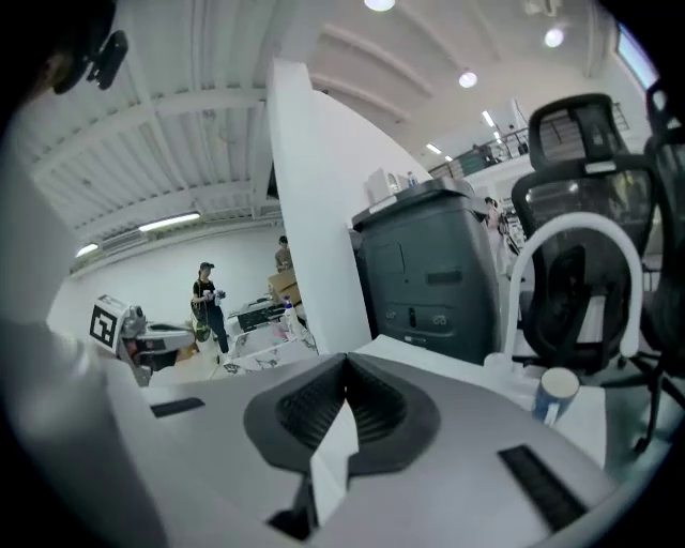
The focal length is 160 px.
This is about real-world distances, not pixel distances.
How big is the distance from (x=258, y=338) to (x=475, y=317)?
1227mm

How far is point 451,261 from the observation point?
1.596 feet

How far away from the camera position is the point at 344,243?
731 millimetres

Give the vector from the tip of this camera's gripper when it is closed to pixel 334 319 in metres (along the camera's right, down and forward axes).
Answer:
(-0.040, 0.147, 0.576)

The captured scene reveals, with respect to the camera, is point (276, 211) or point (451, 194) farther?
point (276, 211)

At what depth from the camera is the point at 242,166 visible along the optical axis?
1932 mm

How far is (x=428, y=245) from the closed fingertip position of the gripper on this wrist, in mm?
542

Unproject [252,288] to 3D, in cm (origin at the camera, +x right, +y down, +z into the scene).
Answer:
(-219.0, 35.4, 348.1)

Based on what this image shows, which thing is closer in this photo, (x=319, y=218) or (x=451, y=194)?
(x=451, y=194)

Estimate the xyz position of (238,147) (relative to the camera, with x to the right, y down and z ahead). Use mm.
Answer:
(-1385, -1633, 1542)

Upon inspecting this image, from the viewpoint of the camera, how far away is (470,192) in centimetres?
45.7

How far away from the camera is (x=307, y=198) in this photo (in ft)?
2.123

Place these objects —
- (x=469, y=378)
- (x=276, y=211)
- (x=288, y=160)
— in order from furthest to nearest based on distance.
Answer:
(x=276, y=211) → (x=288, y=160) → (x=469, y=378)

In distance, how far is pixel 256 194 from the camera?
242.8cm

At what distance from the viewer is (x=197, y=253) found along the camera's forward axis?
2.952 m

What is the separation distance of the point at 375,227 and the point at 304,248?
31.8 cm

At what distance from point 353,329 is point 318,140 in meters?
0.951

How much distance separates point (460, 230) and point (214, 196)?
3223mm

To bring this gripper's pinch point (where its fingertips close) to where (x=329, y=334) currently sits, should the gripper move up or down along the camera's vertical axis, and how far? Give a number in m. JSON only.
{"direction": "down", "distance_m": 0.209}

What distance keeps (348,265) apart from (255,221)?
142.73 inches

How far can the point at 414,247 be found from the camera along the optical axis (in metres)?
0.570

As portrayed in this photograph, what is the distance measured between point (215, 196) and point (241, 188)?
454mm

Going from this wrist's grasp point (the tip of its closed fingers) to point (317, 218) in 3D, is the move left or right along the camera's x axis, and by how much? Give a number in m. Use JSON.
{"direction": "left", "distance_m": 0.113}

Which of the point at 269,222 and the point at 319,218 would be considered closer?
the point at 319,218

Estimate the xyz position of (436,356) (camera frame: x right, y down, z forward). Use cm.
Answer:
(26.7, 24.7, 40.9)

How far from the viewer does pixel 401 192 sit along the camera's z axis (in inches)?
19.69

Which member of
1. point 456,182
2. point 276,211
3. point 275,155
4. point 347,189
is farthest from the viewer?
point 276,211
